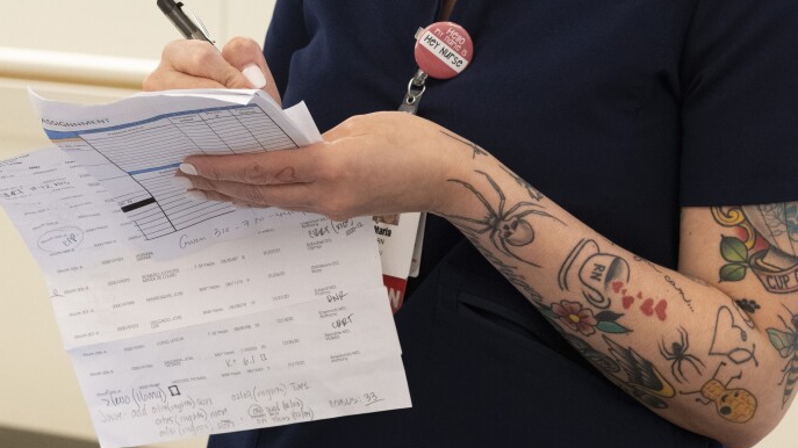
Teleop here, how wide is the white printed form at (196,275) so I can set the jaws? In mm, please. The white printed form at (196,275): about 216 millimetres.
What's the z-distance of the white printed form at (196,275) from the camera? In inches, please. That's 57 inches.
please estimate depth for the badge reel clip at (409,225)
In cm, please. About 143 centimetres from the camera.
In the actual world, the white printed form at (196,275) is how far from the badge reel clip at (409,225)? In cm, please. It's about 13 centimetres.
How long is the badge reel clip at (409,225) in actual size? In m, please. close to 0.18 metres
